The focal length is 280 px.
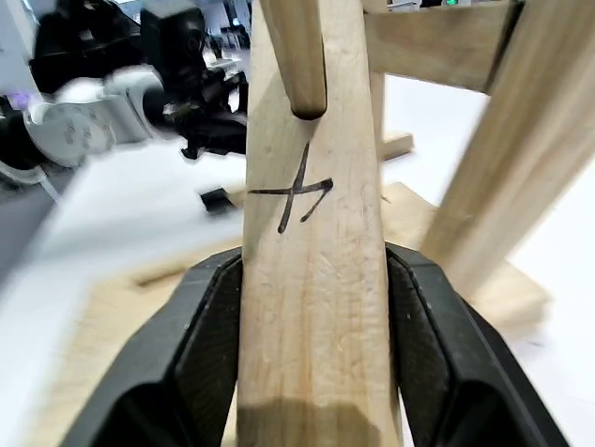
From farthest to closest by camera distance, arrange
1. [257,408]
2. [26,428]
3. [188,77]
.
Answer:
1. [188,77]
2. [26,428]
3. [257,408]

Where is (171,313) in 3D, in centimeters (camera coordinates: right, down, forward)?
(-2.7, 2.0, 6.2)

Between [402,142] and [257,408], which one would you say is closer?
[257,408]

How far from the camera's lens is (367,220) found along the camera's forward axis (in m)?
0.080

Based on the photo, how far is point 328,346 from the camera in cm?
7.2

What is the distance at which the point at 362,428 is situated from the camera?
0.208 feet

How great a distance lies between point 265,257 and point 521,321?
0.441 feet

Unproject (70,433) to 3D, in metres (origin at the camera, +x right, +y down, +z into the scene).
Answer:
(-0.038, 0.036, 0.048)

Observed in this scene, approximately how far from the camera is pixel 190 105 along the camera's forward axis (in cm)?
23.8

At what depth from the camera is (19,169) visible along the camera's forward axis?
0.290 meters

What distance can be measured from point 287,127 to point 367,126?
2.5 cm

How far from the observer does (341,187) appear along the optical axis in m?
0.083

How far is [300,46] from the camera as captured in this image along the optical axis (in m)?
0.076

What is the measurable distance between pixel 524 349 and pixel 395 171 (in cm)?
20.5

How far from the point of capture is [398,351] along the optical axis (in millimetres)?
70

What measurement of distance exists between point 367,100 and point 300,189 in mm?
35

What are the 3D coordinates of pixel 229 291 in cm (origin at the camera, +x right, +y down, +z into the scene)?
(-1.8, 1.8, 7.6)

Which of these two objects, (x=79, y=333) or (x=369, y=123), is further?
(x=79, y=333)

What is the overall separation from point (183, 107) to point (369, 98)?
19.4 centimetres

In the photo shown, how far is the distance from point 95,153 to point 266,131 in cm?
27.6

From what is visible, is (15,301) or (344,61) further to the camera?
(15,301)

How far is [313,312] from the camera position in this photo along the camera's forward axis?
0.246 feet

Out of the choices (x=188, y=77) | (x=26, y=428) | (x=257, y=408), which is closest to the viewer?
(x=257, y=408)
